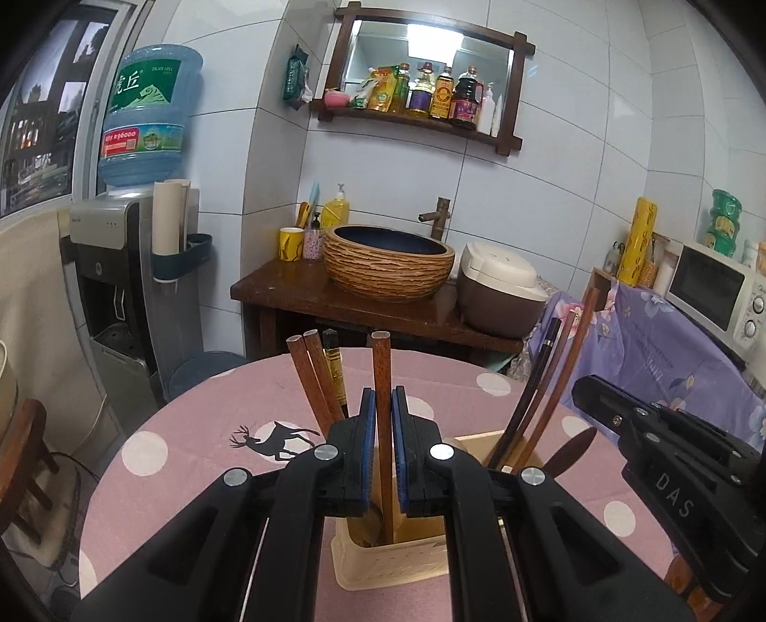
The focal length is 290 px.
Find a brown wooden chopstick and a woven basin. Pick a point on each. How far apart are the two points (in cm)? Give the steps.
Brown wooden chopstick: at (382, 364), depth: about 11.0 cm
Woven basin: at (388, 263), depth: about 68.2 cm
Difference across the image: about 15.1 cm
Depth difference = 68.2 - 11.0 = 57.2 cm
Total distance = sqrt(difference across the image^2 + depth difference^2) = sqrt(15.1^2 + 57.2^2) = 59.2 cm
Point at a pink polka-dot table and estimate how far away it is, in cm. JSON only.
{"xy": [192, 431], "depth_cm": 29.8}
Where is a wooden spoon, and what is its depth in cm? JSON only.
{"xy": [572, 450], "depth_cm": 14.4}
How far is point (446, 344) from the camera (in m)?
0.77
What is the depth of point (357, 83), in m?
0.83
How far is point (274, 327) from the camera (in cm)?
76.8
